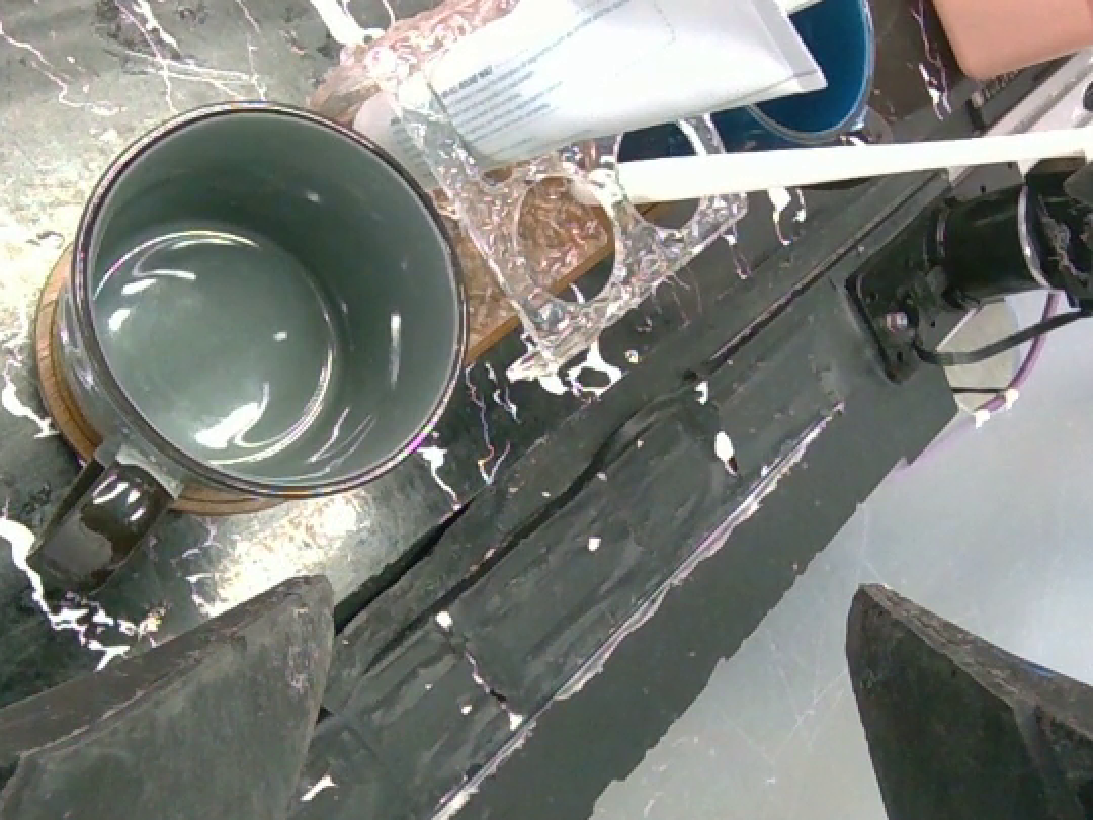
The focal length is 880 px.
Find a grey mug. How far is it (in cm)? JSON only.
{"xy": [260, 308], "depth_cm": 27.1}
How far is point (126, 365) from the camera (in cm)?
25.0
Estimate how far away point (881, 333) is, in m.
0.504
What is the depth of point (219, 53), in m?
0.299
